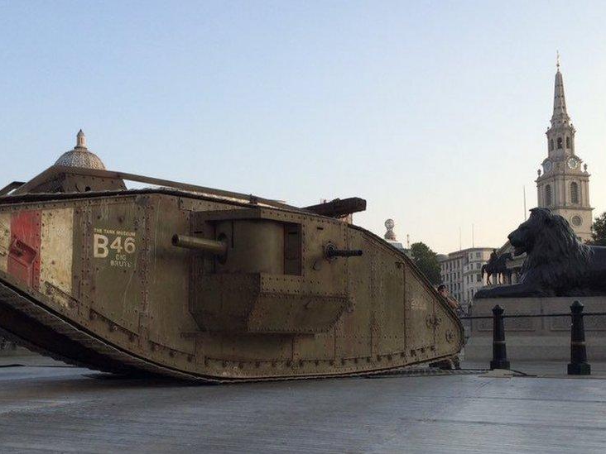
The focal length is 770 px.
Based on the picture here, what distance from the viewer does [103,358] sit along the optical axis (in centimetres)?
938

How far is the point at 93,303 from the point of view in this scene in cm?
866

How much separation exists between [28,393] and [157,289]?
1.90 meters

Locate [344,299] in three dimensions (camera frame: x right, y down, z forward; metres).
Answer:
(0.58, 1.02, 10.72)

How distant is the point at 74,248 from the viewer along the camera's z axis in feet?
28.5

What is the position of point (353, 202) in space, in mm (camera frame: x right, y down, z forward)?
(770, -376, 11665)

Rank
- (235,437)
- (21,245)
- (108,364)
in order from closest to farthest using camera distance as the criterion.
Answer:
(235,437) → (21,245) → (108,364)

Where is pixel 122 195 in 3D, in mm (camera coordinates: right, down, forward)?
(-2180, -379, 9204)

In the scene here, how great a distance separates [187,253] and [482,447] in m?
5.66

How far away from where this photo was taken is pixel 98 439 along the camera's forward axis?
16.6 ft

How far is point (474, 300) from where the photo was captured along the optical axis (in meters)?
17.3

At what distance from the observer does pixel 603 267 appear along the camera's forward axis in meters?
16.3

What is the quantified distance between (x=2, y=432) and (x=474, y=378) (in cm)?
713

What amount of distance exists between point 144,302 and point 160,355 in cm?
67

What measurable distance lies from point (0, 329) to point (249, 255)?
10.3ft

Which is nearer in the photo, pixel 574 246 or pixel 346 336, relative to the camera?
pixel 346 336

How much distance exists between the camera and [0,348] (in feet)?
69.9

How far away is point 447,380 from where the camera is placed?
10.5m

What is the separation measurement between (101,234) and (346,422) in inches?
166

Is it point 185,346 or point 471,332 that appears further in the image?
point 471,332

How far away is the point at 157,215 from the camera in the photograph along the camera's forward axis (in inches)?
372

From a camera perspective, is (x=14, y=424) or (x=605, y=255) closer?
(x=14, y=424)

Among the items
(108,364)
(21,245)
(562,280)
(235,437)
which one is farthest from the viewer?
(562,280)
